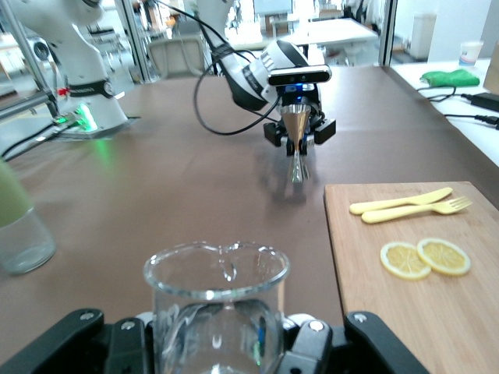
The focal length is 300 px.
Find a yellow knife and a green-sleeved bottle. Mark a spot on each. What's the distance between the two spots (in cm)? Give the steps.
Yellow knife: at (399, 202), depth ≈ 46.0 cm
Green-sleeved bottle: at (19, 225), depth ≈ 41.9 cm
Difference across the image ≈ 55.2 cm
Depth difference = 46.0 - 41.9 = 4.1 cm
Total distance = √(difference across the image² + depth difference²) = √(55.2² + 4.1²) = 55.4 cm
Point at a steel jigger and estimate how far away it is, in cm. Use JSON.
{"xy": [296, 144], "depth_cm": 50.4}
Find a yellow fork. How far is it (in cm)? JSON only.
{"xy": [417, 211], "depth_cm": 43.4}
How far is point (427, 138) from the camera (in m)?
0.689
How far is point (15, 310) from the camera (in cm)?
38.4
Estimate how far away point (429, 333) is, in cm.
29.1
